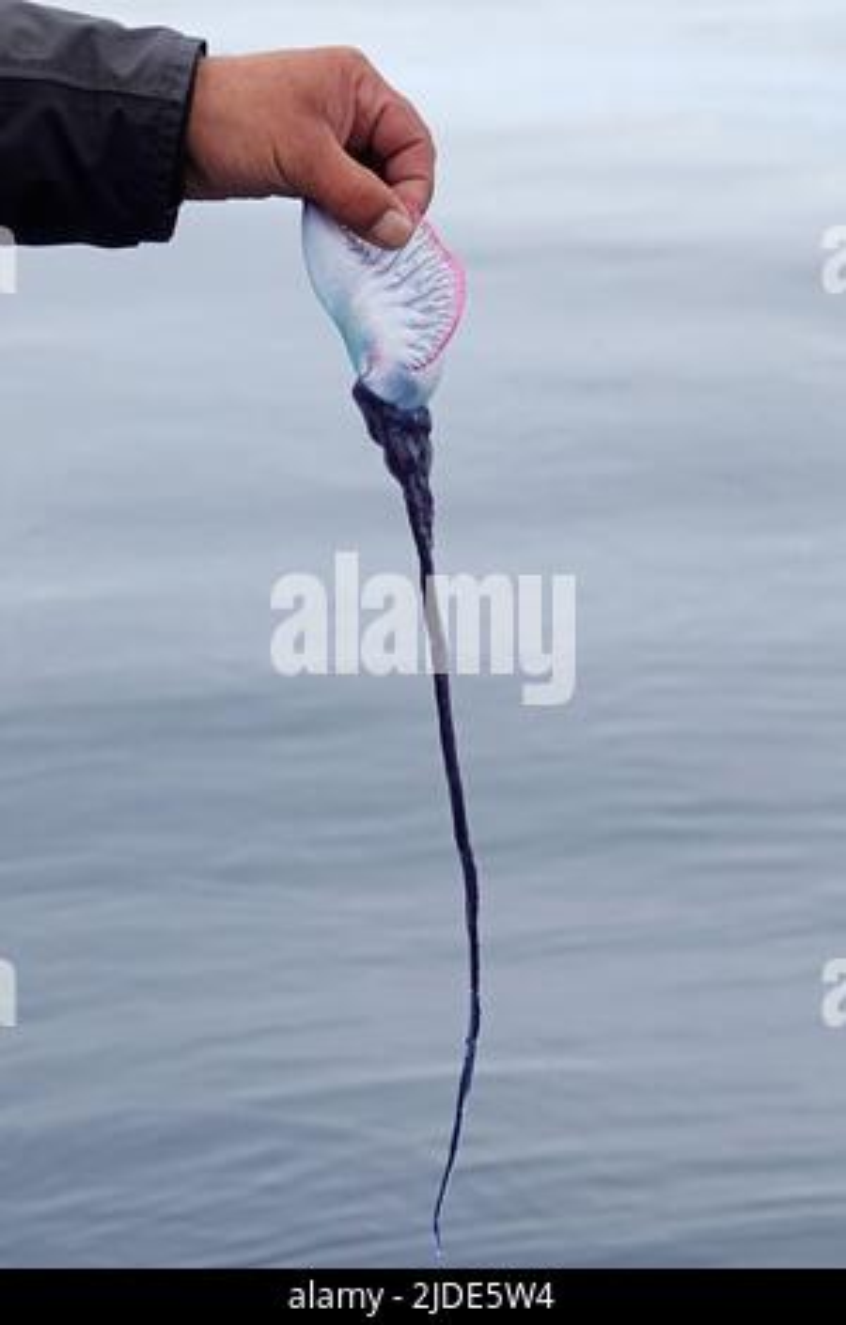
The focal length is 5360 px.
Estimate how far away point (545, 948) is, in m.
3.259
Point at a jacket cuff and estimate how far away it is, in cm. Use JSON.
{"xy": [167, 139], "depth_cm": 252.0}
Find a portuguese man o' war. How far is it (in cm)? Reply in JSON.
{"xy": [396, 415], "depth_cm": 264.1}
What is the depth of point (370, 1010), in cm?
323.2
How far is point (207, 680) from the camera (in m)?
3.400
